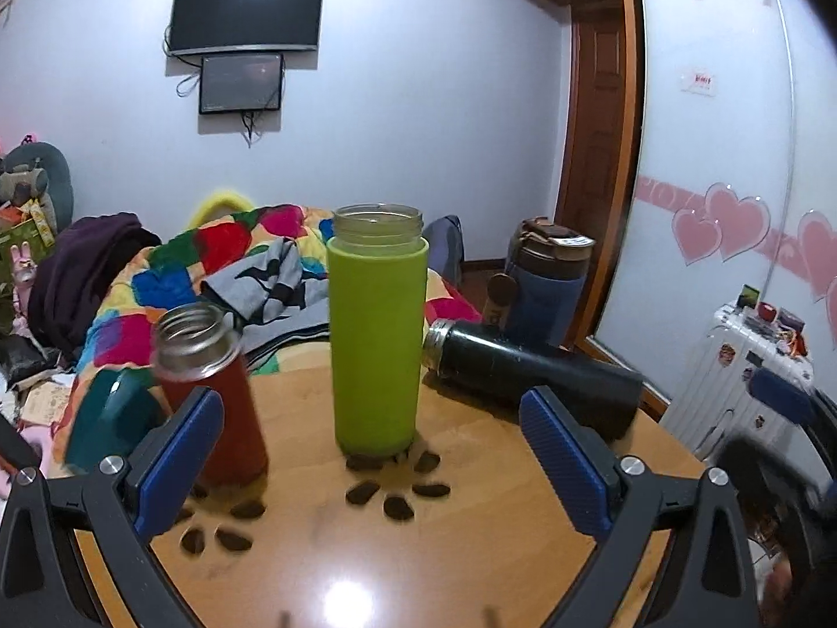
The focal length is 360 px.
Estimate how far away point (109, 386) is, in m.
0.207
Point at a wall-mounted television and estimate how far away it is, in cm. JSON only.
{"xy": [219, 13], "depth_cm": 121.2}
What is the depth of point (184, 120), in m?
1.445
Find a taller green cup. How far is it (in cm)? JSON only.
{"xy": [377, 249], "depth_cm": 19.6}
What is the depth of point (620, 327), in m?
1.304
